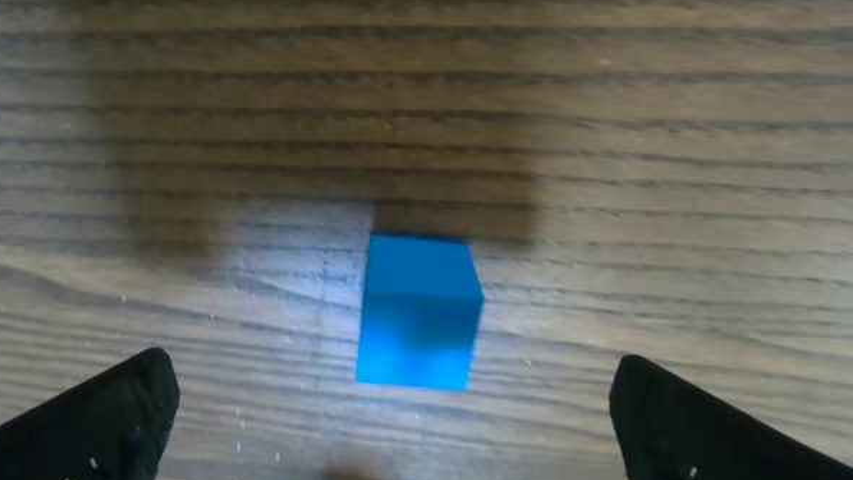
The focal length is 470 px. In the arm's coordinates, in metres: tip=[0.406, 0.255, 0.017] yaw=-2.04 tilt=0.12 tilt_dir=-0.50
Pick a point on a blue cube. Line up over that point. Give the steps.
Blue cube: at (419, 312)
Where the gripper would land: (392, 361)
Error right in the picture ≈ 0.006 m
Error up in the picture ≈ 0.013 m
Picture right, in the arm's axes = (cos(yaw), sin(yaw)) = (cos(-2.04), sin(-2.04)) = (-0.452, -0.892)
Picture up, in the arm's axes = (-sin(yaw), cos(yaw)) = (0.892, -0.452)
Move = error right × picture right + error up × picture up = 0.006 × (-0.452, -0.892) + 0.013 × (0.892, -0.452) = (0.009, -0.011) m
Target = tip + move = (0.406, 0.255) + (0.009, -0.011) = (0.415, 0.244) m
Length of the move = √(0.009² + (-0.011)²) = 0.014 m
Already lined up (within 0.02 m)? 0.014 < 0.02, so yes
